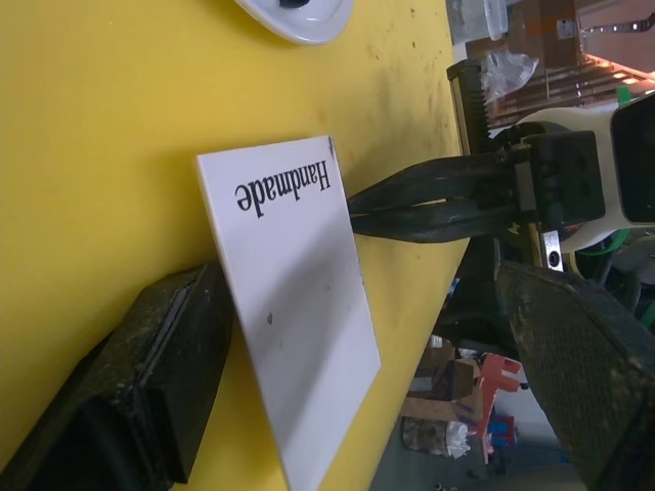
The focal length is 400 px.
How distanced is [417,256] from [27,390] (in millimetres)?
181

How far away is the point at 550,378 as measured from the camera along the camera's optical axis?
0.256ft

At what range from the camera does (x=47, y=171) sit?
0.065 m

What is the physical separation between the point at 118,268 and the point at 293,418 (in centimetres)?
4.9

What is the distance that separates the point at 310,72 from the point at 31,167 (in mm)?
93

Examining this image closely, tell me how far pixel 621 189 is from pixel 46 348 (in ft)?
0.615

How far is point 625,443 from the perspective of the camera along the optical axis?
2.37 inches

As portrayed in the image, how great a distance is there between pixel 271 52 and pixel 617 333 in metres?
0.107

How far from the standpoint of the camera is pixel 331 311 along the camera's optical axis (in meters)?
0.114

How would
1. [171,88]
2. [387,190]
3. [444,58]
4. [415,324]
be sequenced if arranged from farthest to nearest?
[444,58] > [415,324] > [387,190] > [171,88]

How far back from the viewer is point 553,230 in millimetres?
156

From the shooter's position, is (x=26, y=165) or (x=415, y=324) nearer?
(x=26, y=165)

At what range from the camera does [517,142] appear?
0.575 ft

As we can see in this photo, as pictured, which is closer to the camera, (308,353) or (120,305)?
(120,305)

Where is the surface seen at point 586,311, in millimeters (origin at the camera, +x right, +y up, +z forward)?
(45, -11, 70)

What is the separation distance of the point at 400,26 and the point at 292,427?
0.213 m

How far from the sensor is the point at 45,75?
0.214 ft

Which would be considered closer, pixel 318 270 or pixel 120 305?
pixel 120 305

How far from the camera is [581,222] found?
0.158m

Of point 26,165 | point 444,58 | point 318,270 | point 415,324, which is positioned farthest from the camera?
point 444,58

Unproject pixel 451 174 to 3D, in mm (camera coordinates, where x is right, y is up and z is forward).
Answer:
(46, 27, 152)

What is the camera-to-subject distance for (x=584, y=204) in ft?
0.510

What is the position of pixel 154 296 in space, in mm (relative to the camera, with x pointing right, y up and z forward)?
(-32, -9, 74)
